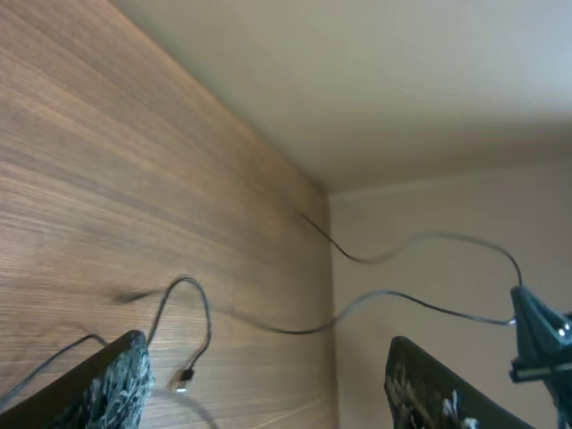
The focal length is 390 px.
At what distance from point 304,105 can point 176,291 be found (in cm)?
38.8

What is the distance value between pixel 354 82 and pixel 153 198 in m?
0.364

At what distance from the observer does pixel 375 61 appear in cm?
56.9

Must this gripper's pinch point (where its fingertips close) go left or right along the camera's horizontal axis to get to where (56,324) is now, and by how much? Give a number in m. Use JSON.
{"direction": "left", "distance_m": 0.198}

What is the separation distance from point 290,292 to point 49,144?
526 millimetres

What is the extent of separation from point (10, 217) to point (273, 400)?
509mm

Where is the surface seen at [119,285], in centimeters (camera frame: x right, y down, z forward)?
(-17.4, 7.4, 39.8)

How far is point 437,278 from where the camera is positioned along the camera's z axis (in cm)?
90.8

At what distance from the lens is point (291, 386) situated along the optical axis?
0.718 metres

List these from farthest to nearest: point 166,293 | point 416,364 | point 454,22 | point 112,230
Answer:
point 454,22, point 166,293, point 112,230, point 416,364

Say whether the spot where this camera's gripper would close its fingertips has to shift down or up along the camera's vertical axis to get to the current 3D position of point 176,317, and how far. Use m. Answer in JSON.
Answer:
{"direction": "down", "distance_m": 0.093}

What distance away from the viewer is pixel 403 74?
60.1 cm

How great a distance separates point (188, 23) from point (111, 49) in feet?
0.360

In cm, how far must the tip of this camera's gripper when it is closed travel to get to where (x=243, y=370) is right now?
53.5

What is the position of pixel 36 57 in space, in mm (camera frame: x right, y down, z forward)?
(-232, -146, 349)

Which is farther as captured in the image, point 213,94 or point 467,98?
point 467,98

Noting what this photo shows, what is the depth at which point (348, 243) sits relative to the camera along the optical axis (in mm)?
1025

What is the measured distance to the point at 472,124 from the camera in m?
0.743

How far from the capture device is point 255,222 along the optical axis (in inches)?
26.87

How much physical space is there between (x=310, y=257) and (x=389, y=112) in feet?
1.204

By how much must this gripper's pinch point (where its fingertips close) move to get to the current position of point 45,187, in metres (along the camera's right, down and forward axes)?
(-0.212, -0.058, 0.244)

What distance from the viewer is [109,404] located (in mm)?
73

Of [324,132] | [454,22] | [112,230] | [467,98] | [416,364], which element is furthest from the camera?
[324,132]

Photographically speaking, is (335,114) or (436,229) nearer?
(335,114)

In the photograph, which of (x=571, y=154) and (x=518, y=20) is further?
(x=571, y=154)

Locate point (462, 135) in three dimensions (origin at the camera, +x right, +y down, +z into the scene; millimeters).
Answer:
(354, -158, 782)

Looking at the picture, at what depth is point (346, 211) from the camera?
105.0 cm
